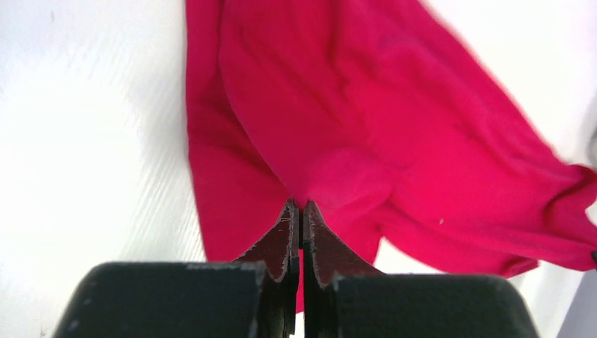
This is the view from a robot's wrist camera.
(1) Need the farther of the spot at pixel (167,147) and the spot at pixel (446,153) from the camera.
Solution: spot at pixel (446,153)
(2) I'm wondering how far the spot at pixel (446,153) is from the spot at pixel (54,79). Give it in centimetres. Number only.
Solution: 33.5
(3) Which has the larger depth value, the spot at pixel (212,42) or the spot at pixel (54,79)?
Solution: spot at pixel (212,42)
